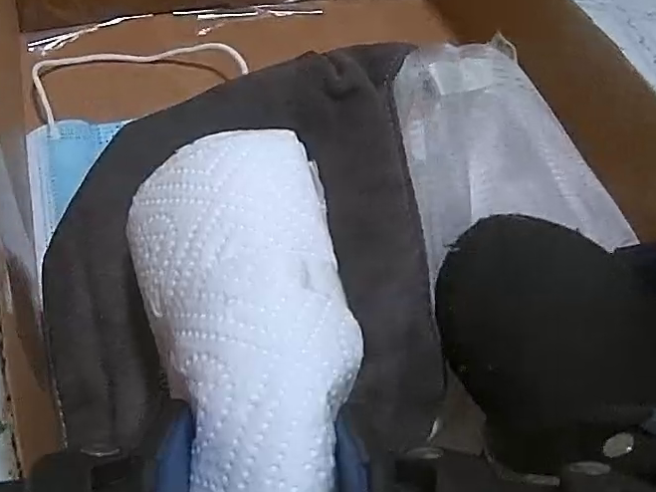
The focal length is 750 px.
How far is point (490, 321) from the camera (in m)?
0.18
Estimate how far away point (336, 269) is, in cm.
17.9
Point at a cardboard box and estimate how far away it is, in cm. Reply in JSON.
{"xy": [573, 17], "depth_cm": 26.0}
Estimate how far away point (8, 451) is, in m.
0.20
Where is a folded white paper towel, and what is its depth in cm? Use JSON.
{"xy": [245, 306], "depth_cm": 15.5}
